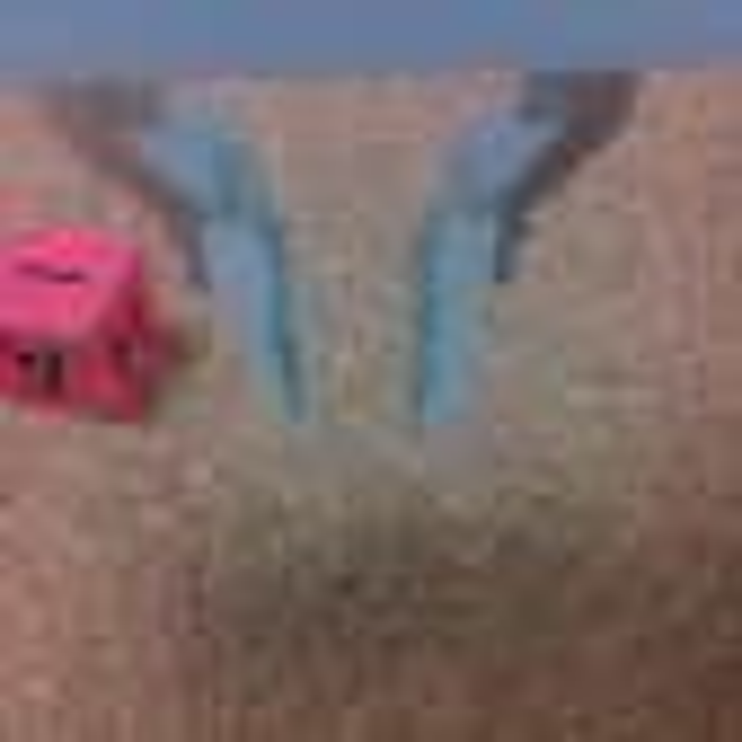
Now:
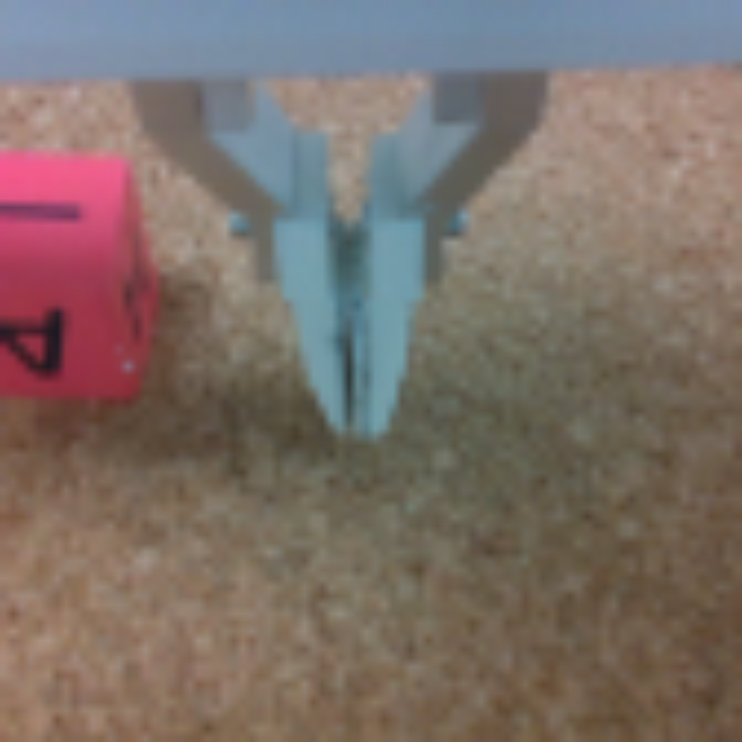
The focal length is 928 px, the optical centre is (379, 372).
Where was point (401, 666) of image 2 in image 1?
[245, 662]
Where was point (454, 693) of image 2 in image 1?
[278, 690]
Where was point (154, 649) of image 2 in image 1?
[72, 612]
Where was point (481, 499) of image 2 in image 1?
[354, 546]
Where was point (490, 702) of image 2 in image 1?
[303, 702]
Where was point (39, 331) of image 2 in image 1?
[47, 362]
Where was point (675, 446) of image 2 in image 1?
[530, 531]
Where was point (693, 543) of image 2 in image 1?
[513, 612]
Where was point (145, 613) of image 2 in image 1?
[74, 585]
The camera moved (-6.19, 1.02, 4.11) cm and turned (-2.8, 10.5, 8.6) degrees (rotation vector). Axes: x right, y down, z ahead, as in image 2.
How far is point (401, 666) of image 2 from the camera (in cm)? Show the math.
Same point in image 1: (245, 662)
Lens distortion: small
With the camera's turn undone = (245, 662) rotated by (2.8, -10.5, -8.6) degrees = (112, 654)
Disparity in x = 112 − 401 = -289 px
Pixels from centre = 112 − 379 = -267 px
Depth = (focal length × move right − pixels from centre × move ahead) ÷ disparity = (928 × (-6.19) − (-267) × 4.11) ÷ (-289) = (-5744.32 − (-1097.37)) ÷ (-289) = -4646.95 ÷ (-289) = 16.1 cm
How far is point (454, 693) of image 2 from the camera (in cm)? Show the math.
Same point in image 1: (278, 690)
Lens distortion: small
With the camera's turn undone = (278, 690) rotated by (2.8, -10.5, -8.6) degrees = (151, 674)
Disparity in x = 151 − 454 = -303 px
Pixels from centre = 151 − 379 = -228 px
Depth = (focal length × move right − pixels from centre × move ahead) ÷ disparity = (928 × (-6.19) − (-228) × 4.11) ÷ (-303) = (-5744.32 − (-937.08)) ÷ (-303) = -4807.24 ÷ (-303) = 15.9 cm
